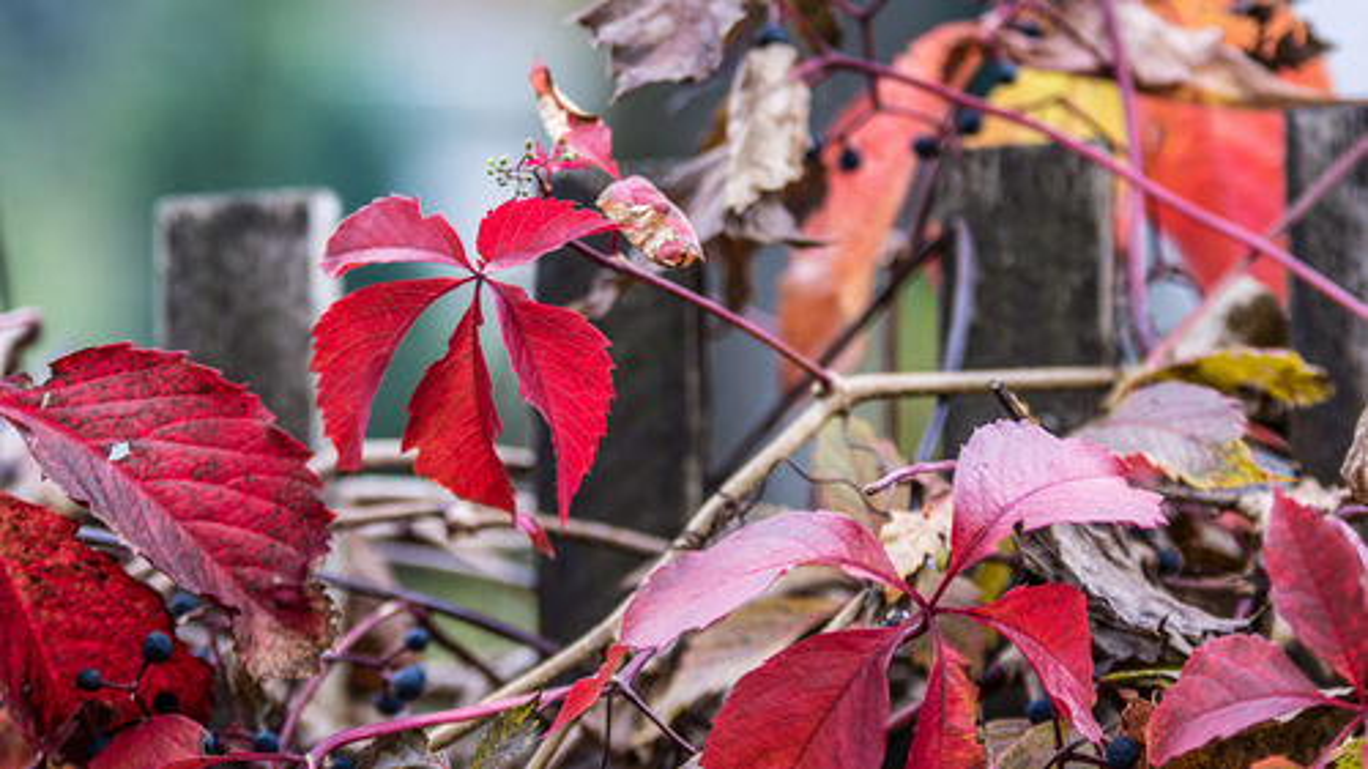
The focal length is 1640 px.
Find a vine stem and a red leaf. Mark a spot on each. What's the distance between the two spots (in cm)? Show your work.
Vine stem: at (770, 461), depth ≈ 59.7 cm
Red leaf: at (748, 573), depth ≈ 43.3 cm
Gap across the image ≈ 2.6 cm
Depth gap = 59.7 - 43.3 = 16.4 cm
Distance = sqrt(gap across the image^2 + depth gap^2) = sqrt(2.6^2 + 16.4^2) = 16.6 cm
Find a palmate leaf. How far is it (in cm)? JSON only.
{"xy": [461, 373], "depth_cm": 49.8}
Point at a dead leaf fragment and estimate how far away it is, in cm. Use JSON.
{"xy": [767, 124], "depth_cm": 63.3}
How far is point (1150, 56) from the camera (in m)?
0.756
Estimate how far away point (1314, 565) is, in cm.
42.3
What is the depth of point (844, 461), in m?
0.619
